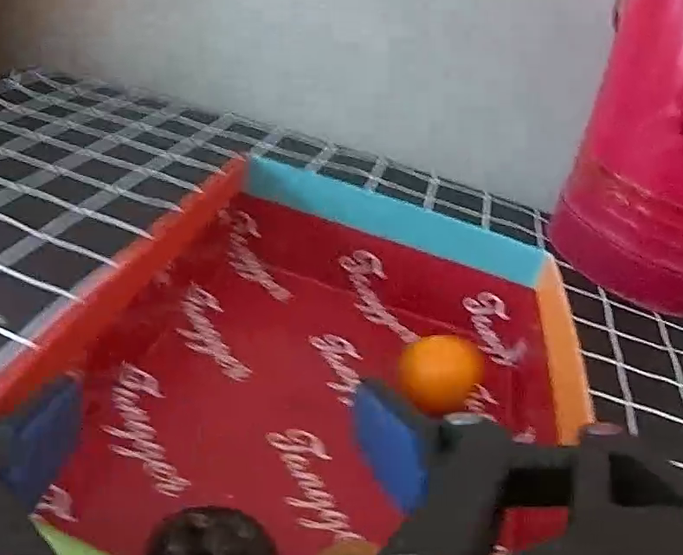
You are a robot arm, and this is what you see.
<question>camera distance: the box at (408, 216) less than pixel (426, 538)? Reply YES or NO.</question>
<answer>NO</answer>
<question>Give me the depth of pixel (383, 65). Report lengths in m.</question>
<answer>roughly 0.540 meters</answer>
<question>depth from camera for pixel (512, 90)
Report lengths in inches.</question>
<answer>roughly 20.7 inches</answer>
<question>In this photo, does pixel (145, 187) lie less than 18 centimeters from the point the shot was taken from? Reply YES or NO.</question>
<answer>NO</answer>
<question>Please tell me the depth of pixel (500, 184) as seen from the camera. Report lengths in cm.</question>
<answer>roughly 56.1 centimeters</answer>
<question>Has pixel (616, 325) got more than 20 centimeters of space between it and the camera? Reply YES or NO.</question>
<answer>YES</answer>
